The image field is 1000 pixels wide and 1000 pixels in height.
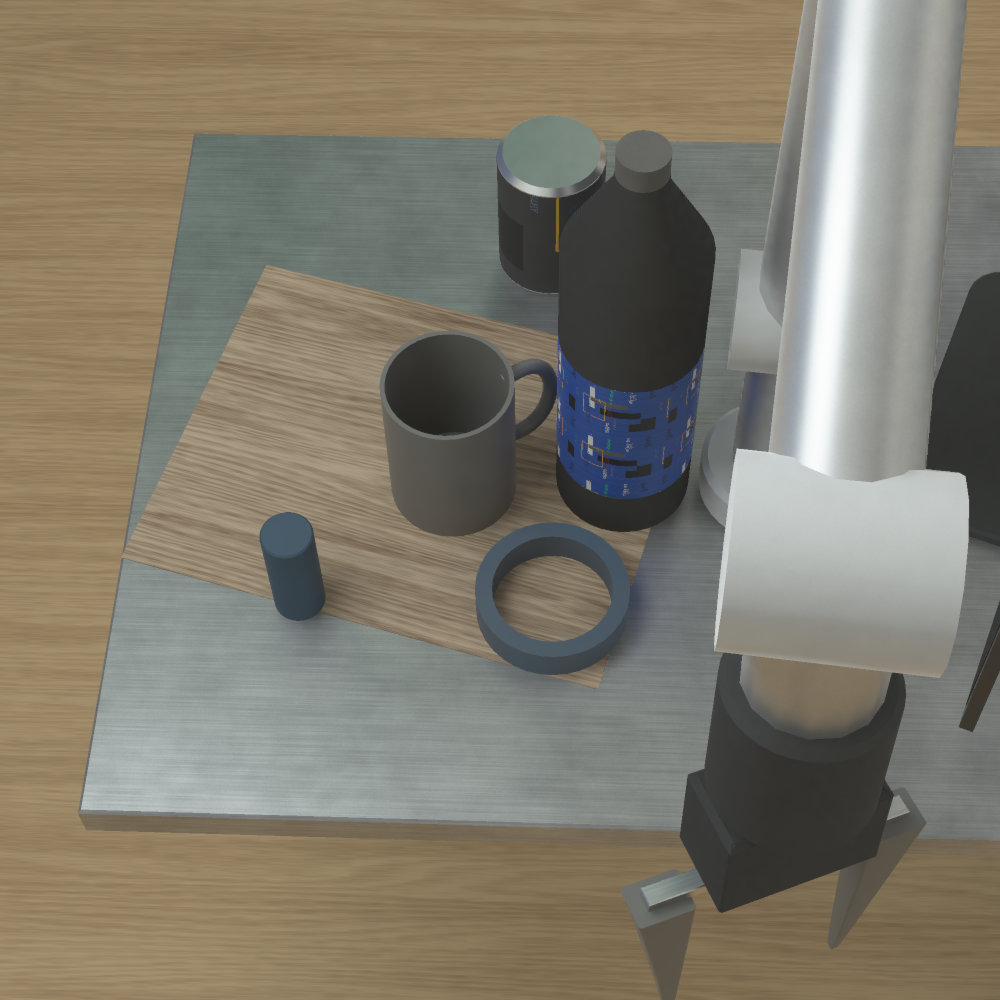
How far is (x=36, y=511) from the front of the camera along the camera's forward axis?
6.798 feet

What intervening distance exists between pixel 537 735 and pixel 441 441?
189 mm

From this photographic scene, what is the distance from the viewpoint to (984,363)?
128.8cm

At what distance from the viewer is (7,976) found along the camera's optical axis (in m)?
1.789

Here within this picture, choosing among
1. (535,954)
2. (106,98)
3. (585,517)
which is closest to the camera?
(585,517)

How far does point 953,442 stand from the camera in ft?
4.111

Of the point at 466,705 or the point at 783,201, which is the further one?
the point at 466,705

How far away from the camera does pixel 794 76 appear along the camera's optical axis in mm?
900

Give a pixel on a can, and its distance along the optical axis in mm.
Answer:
(543, 193), 1249 mm

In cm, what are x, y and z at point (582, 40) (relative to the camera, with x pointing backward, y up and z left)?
(-245.1, 59.8, -10.7)

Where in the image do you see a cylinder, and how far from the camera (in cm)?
(293, 565), 114.1 cm

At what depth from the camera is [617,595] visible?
1177 millimetres

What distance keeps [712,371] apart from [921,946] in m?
0.752

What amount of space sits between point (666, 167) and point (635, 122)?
1.416 m

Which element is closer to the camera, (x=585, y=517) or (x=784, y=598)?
(x=784, y=598)

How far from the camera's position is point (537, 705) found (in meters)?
1.165

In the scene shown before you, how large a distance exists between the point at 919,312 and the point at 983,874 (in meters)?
1.291

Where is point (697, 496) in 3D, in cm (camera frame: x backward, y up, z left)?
(-124.6, 0.2, -13.1)

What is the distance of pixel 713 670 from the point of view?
3.857ft
